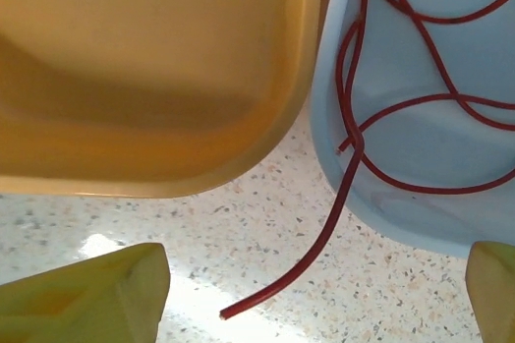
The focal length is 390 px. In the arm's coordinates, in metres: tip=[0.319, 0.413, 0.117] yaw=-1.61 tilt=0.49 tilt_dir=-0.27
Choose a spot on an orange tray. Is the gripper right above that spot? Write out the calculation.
Orange tray: pixel (158, 0)
Going straight down, the gripper lands at: (292, 192)
Error right in the picture ~ -0.063 m
Error up in the picture ~ 0.093 m
Picture right, in the arm's axes = (cos(yaw), sin(yaw)) = (cos(-1.61), sin(-1.61)) = (-0.039, -0.999)
Picture up, in the arm's axes = (-sin(yaw), cos(yaw)) = (0.999, -0.039)
Move = error right * picture right + error up * picture up = -0.063 * (-0.039, -0.999) + 0.093 * (0.999, -0.039) = (0.095, 0.059) m
New position = tip + move = (0.319, 0.413) + (0.095, 0.059) = (0.414, 0.472) m
Length of the move = sqrt(0.095**2 + 0.059**2) = 0.112 m
Lined up (within 0.02 m)? 0.112 >= 0.02, so no
